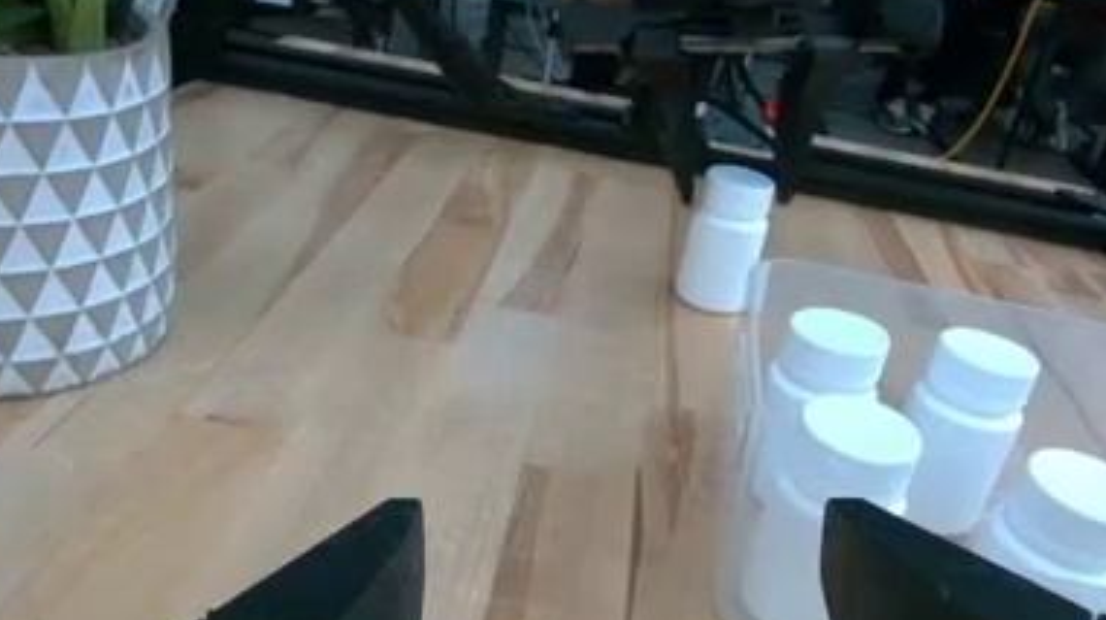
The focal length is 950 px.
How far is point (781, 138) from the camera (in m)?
0.487
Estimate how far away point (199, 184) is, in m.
0.567
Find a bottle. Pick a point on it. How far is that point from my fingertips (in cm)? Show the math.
Where the fingertips would meet: pixel (649, 547), depth ≈ 10.9 cm
Bottle: pixel (973, 394), depth ≈ 32.4 cm
Forward = object depth - fingertip depth = 32.4 - 10.9 = 21.5 cm
Right of the fingertips ≈ 13.2 cm
Down from the fingertips ≈ -1.6 cm
Distance = sqrt(forward^2 + right^2 + down^2) = sqrt(21.5^2 + 13.2^2 + (-1.6)^2) = 25.3 cm
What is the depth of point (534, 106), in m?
0.740
